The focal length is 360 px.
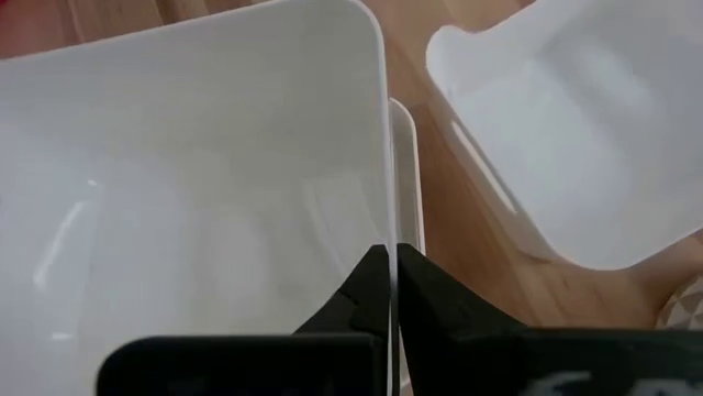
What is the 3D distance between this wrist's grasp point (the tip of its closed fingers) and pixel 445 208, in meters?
0.14

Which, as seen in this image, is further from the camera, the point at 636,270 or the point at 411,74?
the point at 411,74

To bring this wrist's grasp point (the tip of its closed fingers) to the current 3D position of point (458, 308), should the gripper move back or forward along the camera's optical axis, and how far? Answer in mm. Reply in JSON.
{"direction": "back", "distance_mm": 43}

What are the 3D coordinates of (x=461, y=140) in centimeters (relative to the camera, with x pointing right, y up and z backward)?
(7.1, 4.1, -24.5)

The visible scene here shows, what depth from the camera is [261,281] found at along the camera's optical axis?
23.7 centimetres

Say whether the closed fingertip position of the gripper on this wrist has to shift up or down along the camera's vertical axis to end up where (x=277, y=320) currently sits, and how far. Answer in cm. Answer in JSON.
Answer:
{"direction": "down", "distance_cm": 6.0}

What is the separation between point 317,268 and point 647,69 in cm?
25.7

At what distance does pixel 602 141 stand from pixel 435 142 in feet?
0.35

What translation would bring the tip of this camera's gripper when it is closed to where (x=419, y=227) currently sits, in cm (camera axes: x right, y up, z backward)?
(2.9, 0.1, -12.1)

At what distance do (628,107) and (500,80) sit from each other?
8.4 centimetres

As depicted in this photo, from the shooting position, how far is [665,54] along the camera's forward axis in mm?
236

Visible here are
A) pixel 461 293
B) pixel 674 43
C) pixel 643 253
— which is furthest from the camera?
pixel 674 43

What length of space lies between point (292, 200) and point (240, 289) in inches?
2.74

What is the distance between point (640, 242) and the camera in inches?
8.50

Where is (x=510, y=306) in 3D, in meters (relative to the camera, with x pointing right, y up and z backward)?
(0.094, -0.066, -0.220)

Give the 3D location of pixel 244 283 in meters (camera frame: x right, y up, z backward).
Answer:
(-0.076, -0.056, -0.239)

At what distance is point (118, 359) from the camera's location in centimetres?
3.5

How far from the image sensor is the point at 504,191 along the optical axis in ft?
0.74

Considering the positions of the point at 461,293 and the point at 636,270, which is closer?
the point at 461,293

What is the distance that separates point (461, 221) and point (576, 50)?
0.483 ft

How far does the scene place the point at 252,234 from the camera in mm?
243

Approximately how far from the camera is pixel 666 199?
0.22m

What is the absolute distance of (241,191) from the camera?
245 millimetres

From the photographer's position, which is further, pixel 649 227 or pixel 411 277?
pixel 649 227

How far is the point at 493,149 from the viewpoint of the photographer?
245 millimetres

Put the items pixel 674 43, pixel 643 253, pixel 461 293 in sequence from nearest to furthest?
pixel 461 293 < pixel 643 253 < pixel 674 43

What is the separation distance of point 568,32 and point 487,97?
7.4 centimetres
